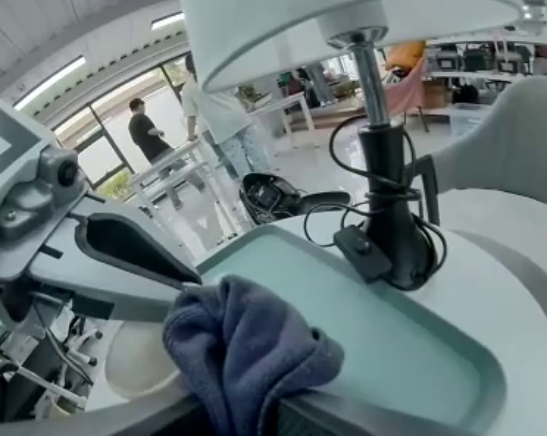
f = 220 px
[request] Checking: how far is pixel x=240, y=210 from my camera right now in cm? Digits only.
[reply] 228
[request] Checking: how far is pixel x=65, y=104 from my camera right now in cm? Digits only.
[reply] 289
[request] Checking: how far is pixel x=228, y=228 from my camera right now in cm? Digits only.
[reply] 215
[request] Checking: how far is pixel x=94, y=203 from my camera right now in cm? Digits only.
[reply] 13
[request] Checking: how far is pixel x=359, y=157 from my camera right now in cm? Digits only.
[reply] 231
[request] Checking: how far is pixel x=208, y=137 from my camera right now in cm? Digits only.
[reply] 214
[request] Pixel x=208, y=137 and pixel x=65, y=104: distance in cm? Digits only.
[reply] 328
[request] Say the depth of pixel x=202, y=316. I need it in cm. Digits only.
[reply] 9
